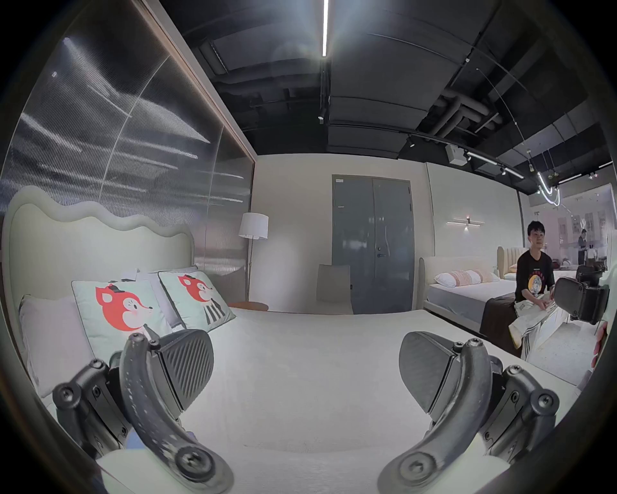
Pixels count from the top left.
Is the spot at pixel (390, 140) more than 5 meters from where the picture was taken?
No

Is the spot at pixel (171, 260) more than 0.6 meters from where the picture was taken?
Yes

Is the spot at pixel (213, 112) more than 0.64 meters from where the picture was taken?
Yes

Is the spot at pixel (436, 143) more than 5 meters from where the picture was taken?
No

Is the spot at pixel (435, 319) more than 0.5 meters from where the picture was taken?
Yes

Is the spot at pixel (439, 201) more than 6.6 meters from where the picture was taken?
No

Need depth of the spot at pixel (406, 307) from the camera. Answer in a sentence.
By my estimate, the spot at pixel (406, 307) is 2.78 meters from the camera.

